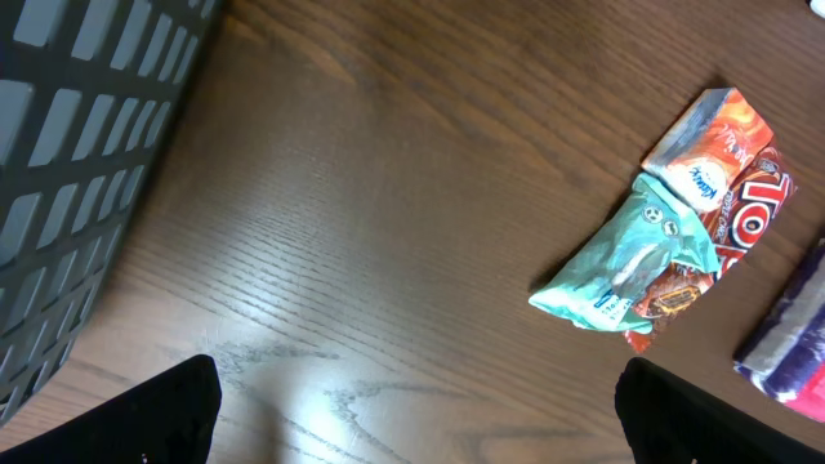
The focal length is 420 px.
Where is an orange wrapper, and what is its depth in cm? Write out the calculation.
Location: (712, 143)
Endpoints: (674, 192), (747, 102)
Apparent span = √((747 − 674)² + (192 − 102)²) = 116 px
Actual span ≈ 7.4 cm
Distance = focal length × actual span ÷ apparent span = 420 × 7.4 ÷ 116 = 26.8 cm
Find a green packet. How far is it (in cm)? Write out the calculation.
Location: (654, 236)
Endpoints: (585, 327), (690, 208)
Apparent span = √((690 − 585)² + (327 − 208)²) = 159 px
Actual span ≈ 11.0 cm
Distance = focal length × actual span ÷ apparent span = 420 × 11.0 ÷ 159 = 29.1 cm
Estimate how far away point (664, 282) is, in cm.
30.5
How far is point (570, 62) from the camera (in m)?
0.287
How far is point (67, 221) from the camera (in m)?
0.177
